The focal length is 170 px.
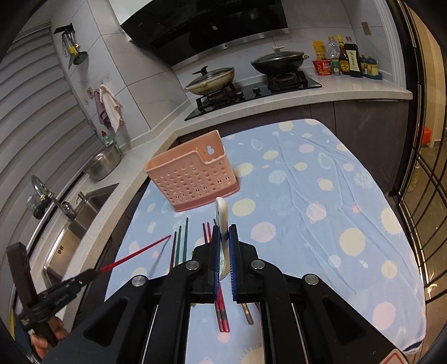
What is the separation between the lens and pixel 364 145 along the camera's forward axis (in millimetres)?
672

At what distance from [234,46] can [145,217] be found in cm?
121.6

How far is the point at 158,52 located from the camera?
0.873 meters

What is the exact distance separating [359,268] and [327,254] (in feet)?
0.217

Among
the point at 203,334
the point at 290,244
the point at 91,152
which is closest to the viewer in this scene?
the point at 203,334

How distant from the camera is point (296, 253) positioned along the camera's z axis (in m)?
0.262

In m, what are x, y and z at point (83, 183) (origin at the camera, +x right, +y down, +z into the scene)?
(-0.897, -0.032, 0.824)

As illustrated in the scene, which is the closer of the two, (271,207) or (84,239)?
(271,207)

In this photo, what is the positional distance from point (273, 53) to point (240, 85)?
420 millimetres

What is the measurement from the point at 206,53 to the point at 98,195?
113.3cm

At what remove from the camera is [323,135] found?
471 mm

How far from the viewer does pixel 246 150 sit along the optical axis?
554 millimetres

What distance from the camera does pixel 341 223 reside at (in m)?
0.263

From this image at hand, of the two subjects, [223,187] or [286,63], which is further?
[286,63]

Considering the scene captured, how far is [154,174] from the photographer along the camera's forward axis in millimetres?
373

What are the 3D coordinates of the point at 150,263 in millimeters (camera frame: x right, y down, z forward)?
(-174, 176, 355)

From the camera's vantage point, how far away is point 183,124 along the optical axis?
0.888 meters
